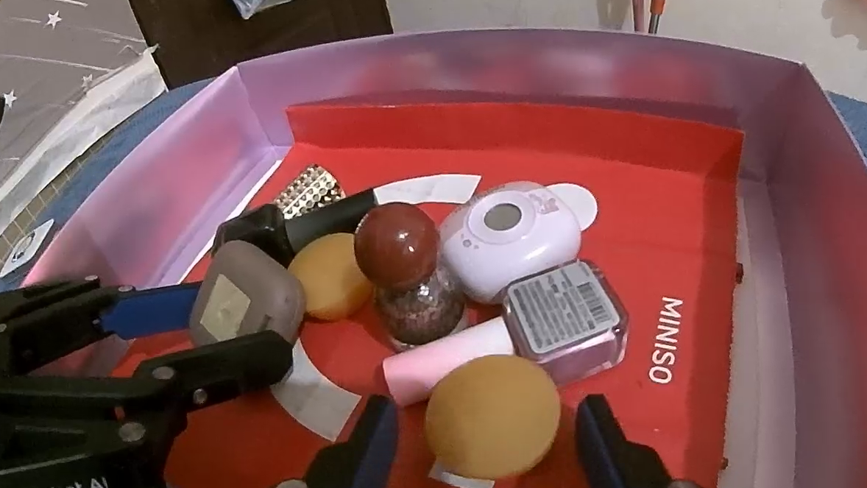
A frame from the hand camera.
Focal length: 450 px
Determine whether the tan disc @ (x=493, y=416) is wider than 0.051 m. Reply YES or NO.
NO

